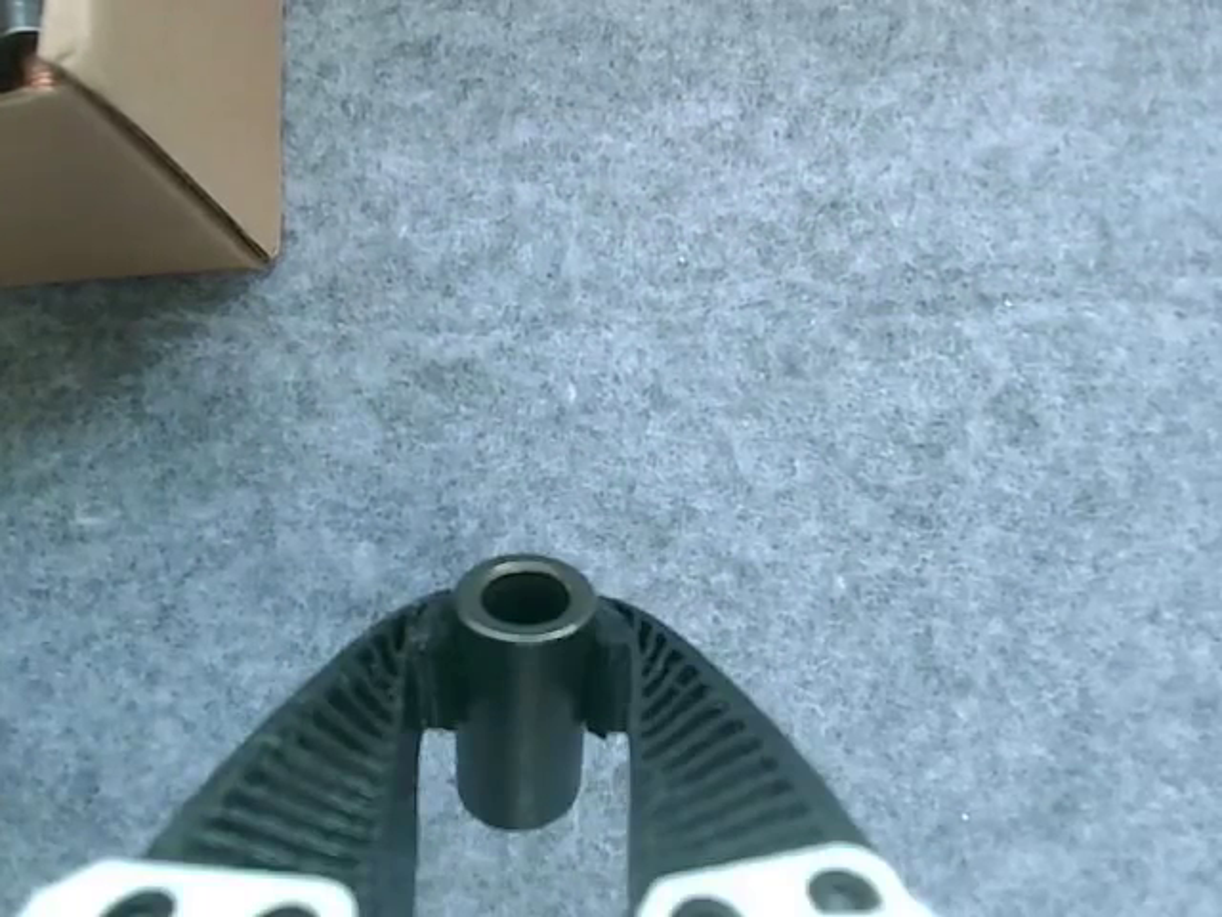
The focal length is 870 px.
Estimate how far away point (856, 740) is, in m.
0.154
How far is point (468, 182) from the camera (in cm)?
17.4
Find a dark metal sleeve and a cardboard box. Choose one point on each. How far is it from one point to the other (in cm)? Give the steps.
Dark metal sleeve: at (524, 610), depth: about 12.0 cm
Cardboard box: at (142, 151), depth: about 13.1 cm
Difference in the image plane: about 8.9 cm
Depth difference = 13.1 - 12.0 = 1.1 cm
Distance = sqrt(difference in the image plane^2 + depth difference^2) = sqrt(8.9^2 + 1.1^2) = 9.0 cm
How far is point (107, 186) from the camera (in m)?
0.137
